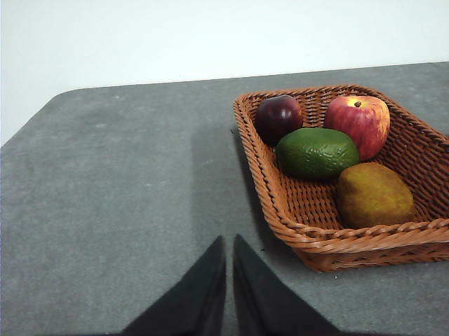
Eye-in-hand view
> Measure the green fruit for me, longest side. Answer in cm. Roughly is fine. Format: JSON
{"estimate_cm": 8}
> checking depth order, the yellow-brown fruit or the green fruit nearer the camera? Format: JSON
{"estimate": "yellow-brown fruit"}
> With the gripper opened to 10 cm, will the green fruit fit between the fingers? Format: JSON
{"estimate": true}
